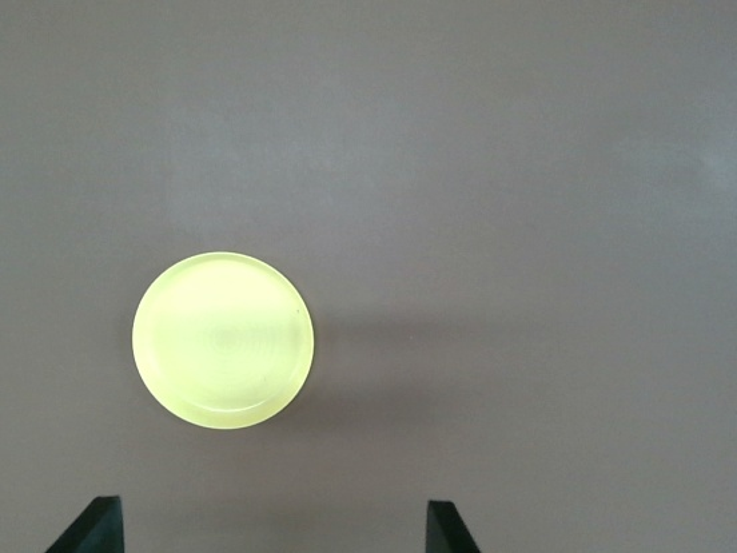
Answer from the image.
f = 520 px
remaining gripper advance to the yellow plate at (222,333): 38.3 centimetres
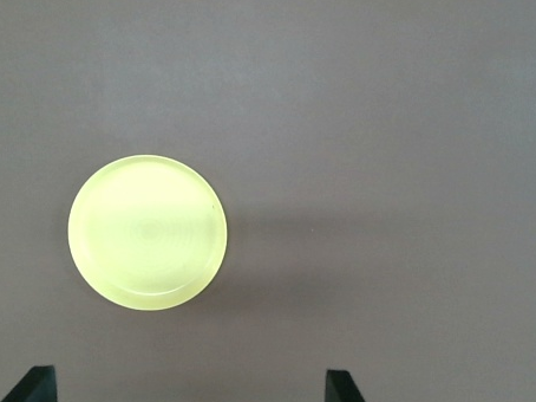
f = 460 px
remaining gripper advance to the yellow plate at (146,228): 38.7 centimetres
